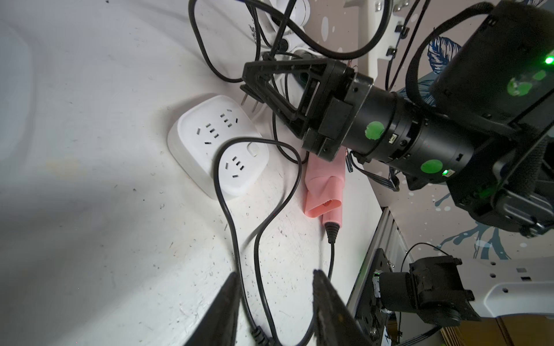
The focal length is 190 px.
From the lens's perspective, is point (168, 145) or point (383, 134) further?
point (168, 145)

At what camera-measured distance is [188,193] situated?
0.643 ft

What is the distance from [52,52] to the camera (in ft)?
0.50

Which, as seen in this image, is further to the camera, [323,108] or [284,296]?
[284,296]

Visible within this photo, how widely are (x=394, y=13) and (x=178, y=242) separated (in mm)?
251

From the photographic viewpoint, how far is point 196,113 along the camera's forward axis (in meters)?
0.20

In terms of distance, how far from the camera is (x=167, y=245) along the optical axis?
168 mm

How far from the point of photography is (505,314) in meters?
0.26

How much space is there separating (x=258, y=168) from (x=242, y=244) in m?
0.08

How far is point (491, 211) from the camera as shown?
15.7cm

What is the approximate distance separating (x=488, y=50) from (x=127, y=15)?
0.32m

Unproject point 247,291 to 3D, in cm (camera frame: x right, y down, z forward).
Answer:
(-3.0, 12.3, 20.8)

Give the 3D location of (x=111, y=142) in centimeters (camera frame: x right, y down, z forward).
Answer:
(-13.7, -2.1, 16.2)

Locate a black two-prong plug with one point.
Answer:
(252, 95)

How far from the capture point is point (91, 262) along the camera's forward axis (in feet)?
0.44

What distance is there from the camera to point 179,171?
0.645ft

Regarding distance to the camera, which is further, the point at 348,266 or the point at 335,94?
the point at 348,266
